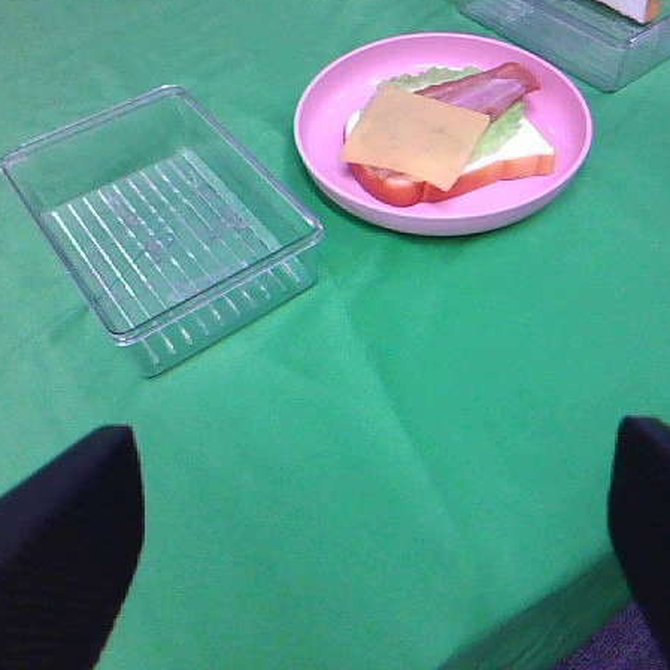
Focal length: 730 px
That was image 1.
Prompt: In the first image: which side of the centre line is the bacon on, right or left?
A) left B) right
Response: B) right

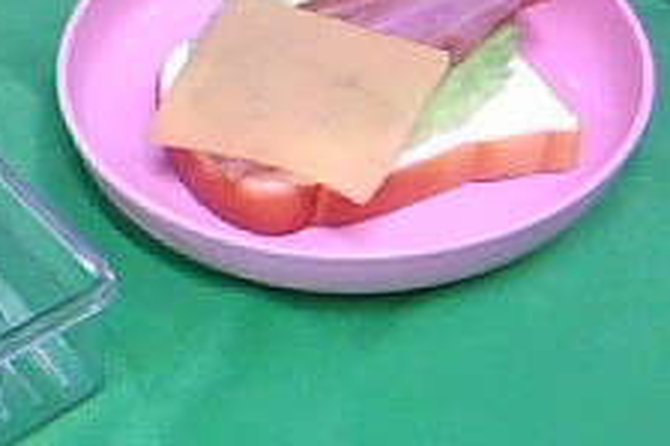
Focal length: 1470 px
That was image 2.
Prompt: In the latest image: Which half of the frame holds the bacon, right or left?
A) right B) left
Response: A) right

